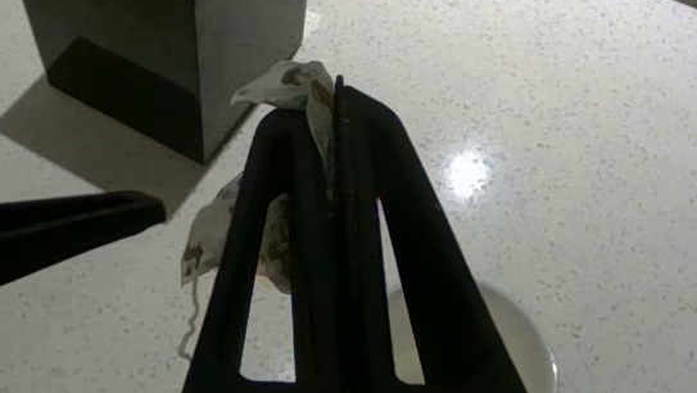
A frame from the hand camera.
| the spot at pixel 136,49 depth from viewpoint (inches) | 18.3 |
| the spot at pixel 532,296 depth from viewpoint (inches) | 19.8 |
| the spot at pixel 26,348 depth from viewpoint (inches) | 18.1 |
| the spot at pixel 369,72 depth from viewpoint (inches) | 23.0 |
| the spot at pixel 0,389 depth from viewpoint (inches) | 17.6 |
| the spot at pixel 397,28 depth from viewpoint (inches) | 24.0 |
